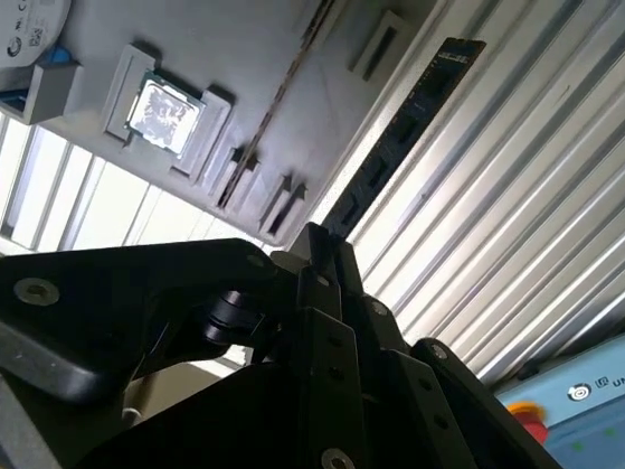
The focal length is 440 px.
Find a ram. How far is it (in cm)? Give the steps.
Location: (400, 125)
Edges: (332, 233), (467, 40)
Size in pixels = sqrt((467 - 332)**2 + (233 - 40)**2) = 236 px
Real size ~ 7.2 cm
Distance from the camera = focal length * real size / size in pixels = 440 * 7.2 / 236 = 13.4 cm
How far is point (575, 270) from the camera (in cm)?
32.4
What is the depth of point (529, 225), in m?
0.308
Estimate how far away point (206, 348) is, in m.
0.102
